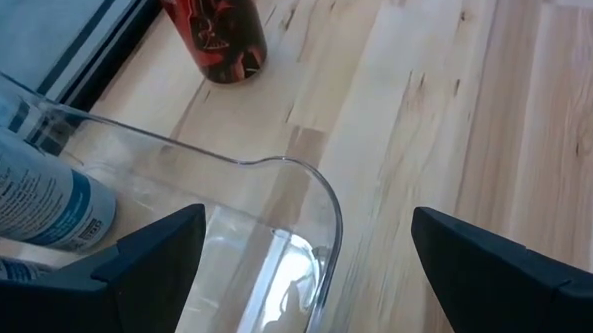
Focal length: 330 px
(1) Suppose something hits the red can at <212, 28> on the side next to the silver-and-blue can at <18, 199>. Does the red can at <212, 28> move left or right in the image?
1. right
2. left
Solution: 1.
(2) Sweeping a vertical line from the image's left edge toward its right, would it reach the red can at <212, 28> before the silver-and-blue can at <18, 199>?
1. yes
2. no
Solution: 2.
